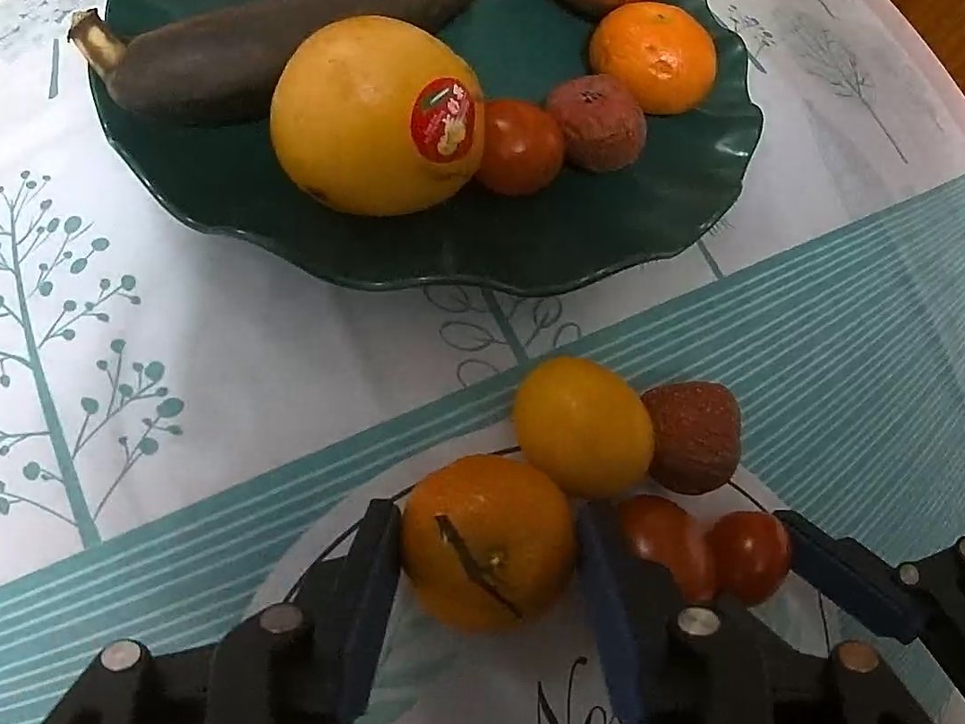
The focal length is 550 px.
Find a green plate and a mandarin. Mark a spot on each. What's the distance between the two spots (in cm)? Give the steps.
Green plate: at (664, 237), depth ≈ 14.9 cm
Mandarin: at (485, 542), depth ≈ 10.5 cm
Offset in the image plane ≈ 8.9 cm
Depth offset = 14.9 - 10.5 = 4.4 cm
Straight-line distance = sqrt(offset in the image plane^2 + depth offset^2) = sqrt(8.9^2 + 4.4^2) = 9.9 cm
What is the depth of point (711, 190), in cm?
15.8
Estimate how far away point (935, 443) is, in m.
0.19
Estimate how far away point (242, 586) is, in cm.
12.0
